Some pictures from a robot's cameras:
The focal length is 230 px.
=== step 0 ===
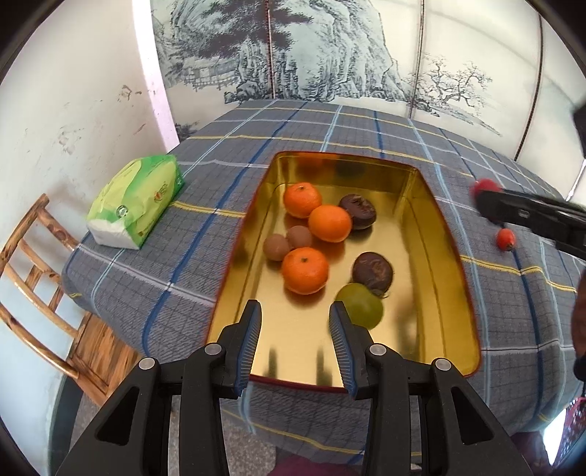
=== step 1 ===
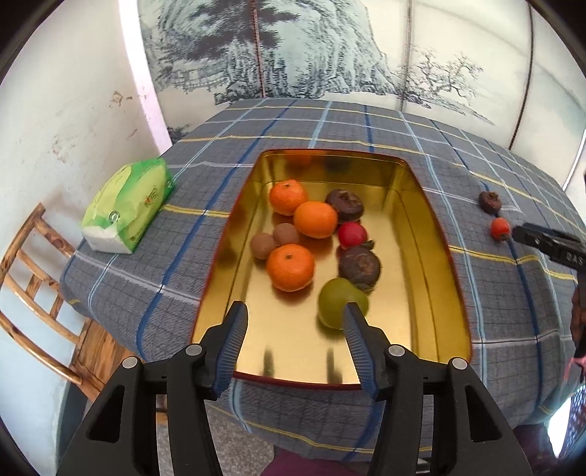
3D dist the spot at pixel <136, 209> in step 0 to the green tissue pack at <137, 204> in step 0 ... 6 millimeters
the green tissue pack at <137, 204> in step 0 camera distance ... 213 millimeters
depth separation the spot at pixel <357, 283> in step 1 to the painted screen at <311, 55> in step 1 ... 366 millimeters
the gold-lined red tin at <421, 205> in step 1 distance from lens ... 199 millimeters
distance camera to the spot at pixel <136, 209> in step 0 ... 212 millimeters
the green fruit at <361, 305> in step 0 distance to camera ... 146 millimeters
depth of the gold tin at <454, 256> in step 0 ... 154 millimeters
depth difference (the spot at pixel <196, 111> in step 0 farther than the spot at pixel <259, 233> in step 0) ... 540 millimeters
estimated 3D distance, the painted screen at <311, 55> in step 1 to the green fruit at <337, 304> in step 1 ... 776 millimeters
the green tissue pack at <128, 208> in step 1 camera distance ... 213 millimeters
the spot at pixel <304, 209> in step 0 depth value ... 225 millimeters
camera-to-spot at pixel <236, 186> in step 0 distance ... 292 millimeters
